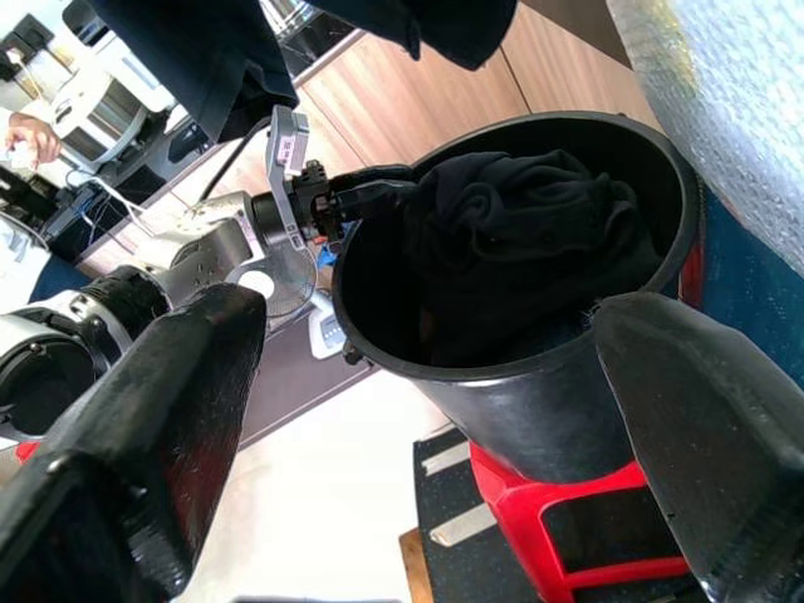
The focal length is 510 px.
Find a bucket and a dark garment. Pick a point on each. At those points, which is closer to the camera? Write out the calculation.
Bucket: at (543, 411), depth ≈ 35.1 cm
Dark garment: at (518, 241), depth ≈ 40.5 cm
Compare the depths: 35.1 < 40.5
Closer to the camera: bucket
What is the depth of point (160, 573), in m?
0.07
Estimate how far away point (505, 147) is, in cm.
49.1
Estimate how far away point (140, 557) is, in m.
0.06
